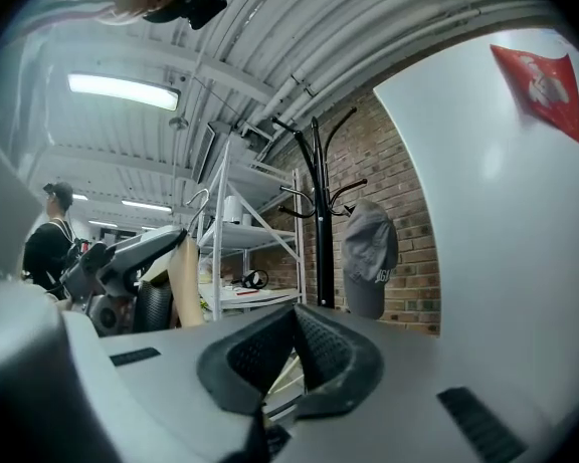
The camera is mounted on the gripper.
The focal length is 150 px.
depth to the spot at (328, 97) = 1078 millimeters
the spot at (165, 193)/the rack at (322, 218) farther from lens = the spot at (165, 193)
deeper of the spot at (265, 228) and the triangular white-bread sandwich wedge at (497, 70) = triangular white-bread sandwich wedge not found
